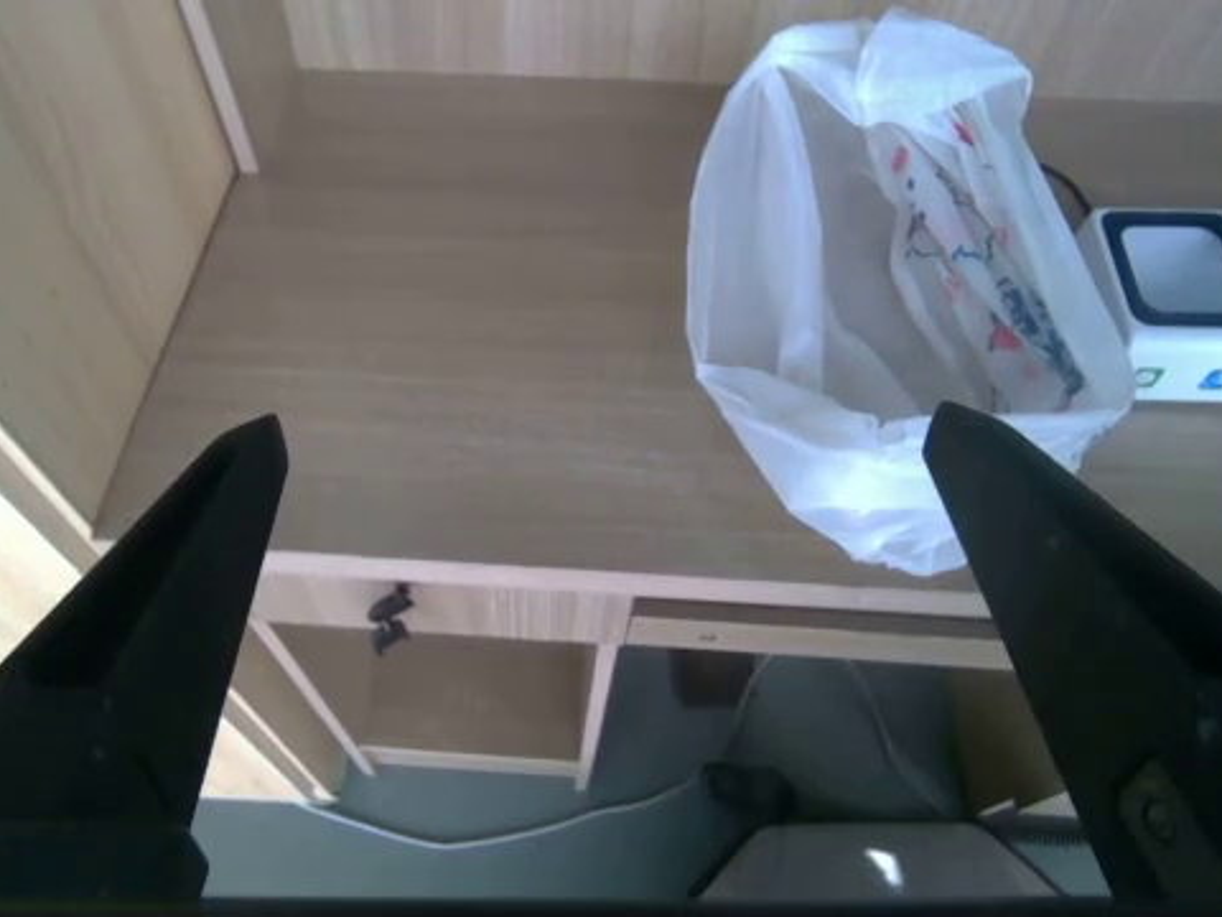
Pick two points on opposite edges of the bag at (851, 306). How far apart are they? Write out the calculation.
True span ≈ 20.9 cm
Endpoints: (693, 362), (1070, 229)
Apparent span = √((1070 - 693)² + (362 - 229)²) = 400 px
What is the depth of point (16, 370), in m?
0.40
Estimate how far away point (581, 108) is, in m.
0.68
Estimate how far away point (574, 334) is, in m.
0.55
